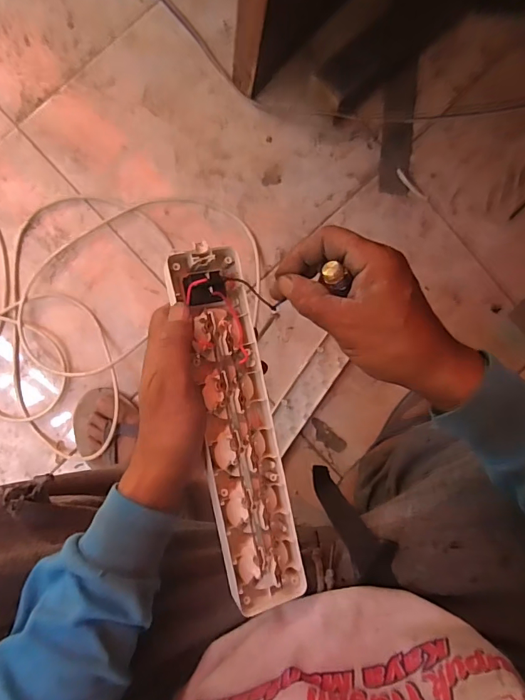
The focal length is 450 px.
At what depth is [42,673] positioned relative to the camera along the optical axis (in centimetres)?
27.1

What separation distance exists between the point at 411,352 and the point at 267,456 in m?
0.14

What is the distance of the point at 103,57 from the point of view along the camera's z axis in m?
0.68

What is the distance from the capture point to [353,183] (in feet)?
2.37

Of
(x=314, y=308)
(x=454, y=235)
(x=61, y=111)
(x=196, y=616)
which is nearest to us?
(x=314, y=308)

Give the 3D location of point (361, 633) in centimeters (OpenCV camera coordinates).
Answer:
(7.6, 21.9, 34.0)

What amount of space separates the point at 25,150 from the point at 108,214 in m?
0.15

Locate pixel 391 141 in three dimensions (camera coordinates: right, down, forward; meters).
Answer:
(0.205, -0.328, 0.731)

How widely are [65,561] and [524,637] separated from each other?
379 millimetres

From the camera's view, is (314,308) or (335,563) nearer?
(314,308)

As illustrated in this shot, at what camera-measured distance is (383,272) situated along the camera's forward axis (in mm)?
280

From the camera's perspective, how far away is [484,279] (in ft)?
2.46

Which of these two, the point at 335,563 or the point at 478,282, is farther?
the point at 478,282

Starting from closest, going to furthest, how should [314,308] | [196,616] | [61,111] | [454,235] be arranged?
[314,308]
[196,616]
[61,111]
[454,235]

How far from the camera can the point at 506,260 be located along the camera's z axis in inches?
29.64

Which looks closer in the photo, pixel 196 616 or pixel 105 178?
pixel 196 616

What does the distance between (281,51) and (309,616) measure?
69.8 cm

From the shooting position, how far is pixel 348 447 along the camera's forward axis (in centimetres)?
72.6

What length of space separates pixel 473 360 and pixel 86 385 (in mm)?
551

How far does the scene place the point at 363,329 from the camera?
28.5 cm

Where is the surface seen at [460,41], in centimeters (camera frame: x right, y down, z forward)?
(31.4, -48.7, 74.0)

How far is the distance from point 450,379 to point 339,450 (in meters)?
0.47

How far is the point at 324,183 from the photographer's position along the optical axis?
0.72 metres
